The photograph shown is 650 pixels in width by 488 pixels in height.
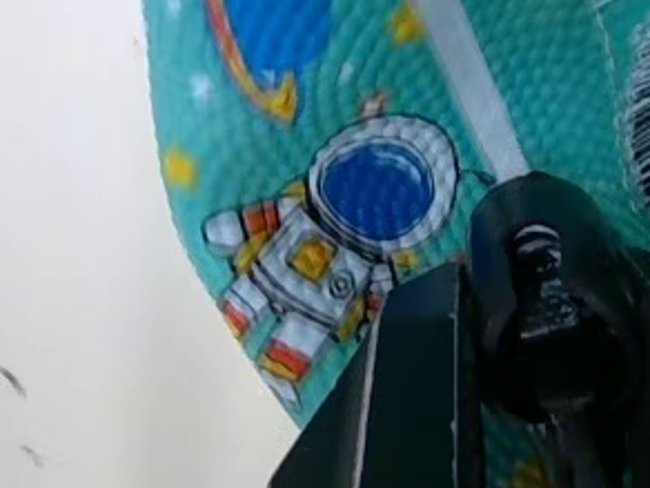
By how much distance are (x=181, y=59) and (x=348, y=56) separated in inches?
0.69

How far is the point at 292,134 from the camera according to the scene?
9.7 cm

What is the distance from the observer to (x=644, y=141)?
93mm

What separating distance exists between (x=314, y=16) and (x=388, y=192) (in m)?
0.021

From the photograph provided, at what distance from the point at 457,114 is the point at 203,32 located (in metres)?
0.029

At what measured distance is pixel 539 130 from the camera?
0.328 feet

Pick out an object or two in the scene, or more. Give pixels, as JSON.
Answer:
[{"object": "needle", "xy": [539, 286]}]

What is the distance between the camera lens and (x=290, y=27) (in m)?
0.092

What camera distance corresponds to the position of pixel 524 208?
0.092 metres

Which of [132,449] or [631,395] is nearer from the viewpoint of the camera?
[631,395]

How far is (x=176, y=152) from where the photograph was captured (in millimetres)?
99

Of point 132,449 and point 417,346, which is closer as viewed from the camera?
point 417,346

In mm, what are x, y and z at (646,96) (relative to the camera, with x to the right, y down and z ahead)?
(35, -16, 92)

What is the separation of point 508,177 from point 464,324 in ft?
0.076

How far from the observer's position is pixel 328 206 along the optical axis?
3.88 inches

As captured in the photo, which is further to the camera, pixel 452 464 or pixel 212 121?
pixel 212 121

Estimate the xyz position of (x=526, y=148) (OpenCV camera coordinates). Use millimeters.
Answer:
(23, -11, 100)

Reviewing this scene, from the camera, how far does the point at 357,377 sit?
75 millimetres
